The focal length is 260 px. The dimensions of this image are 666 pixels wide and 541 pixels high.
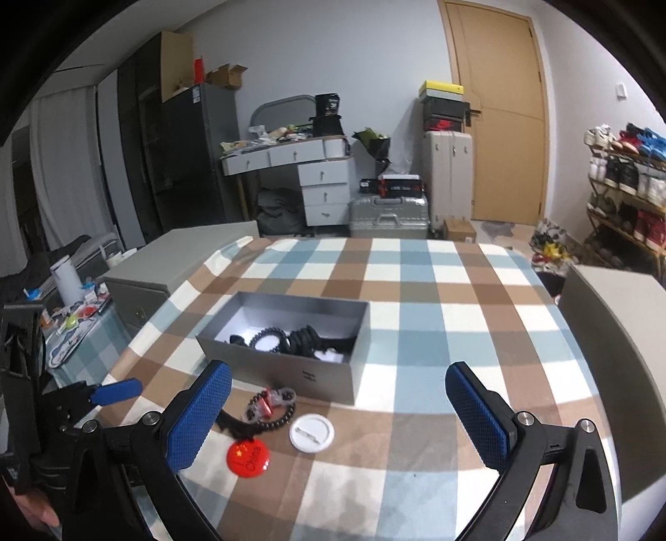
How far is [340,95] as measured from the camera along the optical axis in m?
1.626

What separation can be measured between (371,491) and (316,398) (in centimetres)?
11.4

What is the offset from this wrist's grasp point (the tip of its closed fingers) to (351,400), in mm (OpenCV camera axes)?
(11, 74, 106)

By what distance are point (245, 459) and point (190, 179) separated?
221.8 centimetres

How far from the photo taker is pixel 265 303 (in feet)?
1.069

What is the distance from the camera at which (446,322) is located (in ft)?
1.087

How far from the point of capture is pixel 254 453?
19.1 centimetres

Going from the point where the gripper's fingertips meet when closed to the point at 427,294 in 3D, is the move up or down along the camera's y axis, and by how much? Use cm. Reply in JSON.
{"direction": "up", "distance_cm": 2.7}

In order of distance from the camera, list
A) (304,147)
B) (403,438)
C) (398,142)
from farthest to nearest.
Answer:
(398,142) > (304,147) > (403,438)

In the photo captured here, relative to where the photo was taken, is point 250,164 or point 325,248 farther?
point 250,164

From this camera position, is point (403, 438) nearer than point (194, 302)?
Yes

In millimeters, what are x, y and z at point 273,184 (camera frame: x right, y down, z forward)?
(-588, -919, 2097)

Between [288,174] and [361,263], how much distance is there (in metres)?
1.845

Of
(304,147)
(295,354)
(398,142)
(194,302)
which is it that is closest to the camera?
(295,354)

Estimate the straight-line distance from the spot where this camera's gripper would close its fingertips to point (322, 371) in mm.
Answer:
100

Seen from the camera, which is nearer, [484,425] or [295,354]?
[484,425]

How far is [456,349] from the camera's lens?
0.287 m

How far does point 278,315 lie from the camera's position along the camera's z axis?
1.085 ft

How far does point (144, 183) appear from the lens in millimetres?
1862

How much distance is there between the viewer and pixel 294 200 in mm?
1967

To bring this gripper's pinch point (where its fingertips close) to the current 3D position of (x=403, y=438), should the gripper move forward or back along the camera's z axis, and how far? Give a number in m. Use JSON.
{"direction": "forward", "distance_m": 0.072}

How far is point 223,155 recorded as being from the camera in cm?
170.3

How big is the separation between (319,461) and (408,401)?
106 mm

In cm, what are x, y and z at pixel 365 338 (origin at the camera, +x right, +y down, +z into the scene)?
(2.7, 5.4, 27.1)

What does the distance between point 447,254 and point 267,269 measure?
0.380m

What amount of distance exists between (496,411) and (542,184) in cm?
252.7

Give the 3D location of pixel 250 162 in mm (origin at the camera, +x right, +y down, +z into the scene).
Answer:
(-649, -913, 1620)
